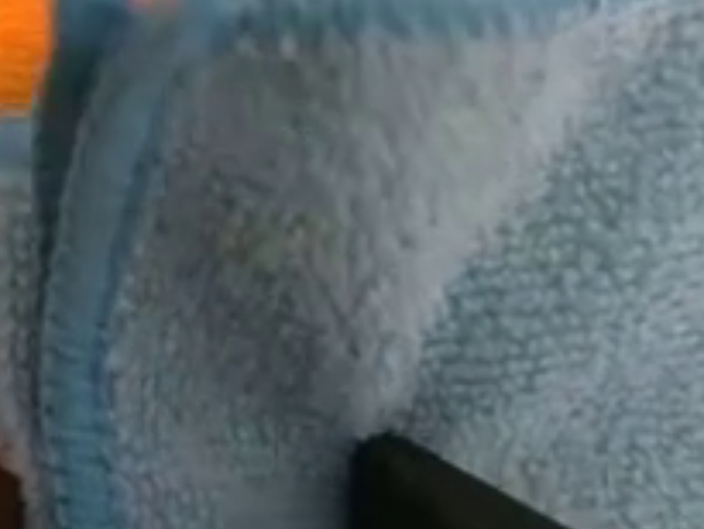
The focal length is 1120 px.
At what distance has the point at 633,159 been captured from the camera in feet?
0.398

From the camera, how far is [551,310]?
117 millimetres

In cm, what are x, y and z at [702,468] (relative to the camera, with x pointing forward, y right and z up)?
(12.7, 3.5, -2.1)

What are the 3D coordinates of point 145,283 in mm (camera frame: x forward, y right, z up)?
(97, -18, -2)

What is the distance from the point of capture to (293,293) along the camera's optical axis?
4.01 inches

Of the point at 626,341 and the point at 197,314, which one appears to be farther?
the point at 626,341

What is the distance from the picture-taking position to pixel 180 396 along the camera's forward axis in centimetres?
9.9

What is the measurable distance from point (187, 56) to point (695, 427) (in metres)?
0.067

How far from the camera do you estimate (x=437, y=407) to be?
0.111m

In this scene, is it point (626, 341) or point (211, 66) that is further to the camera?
point (626, 341)

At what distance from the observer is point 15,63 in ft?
0.359

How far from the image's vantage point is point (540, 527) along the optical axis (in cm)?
8.8

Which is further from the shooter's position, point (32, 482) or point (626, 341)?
point (626, 341)

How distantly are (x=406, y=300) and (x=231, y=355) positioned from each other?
0.017 m

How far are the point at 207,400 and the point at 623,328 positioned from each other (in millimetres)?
45

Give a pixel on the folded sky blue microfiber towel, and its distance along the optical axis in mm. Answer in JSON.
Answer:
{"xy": [492, 317], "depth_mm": 114}

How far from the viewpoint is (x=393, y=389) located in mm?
108

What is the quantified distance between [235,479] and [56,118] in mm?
37
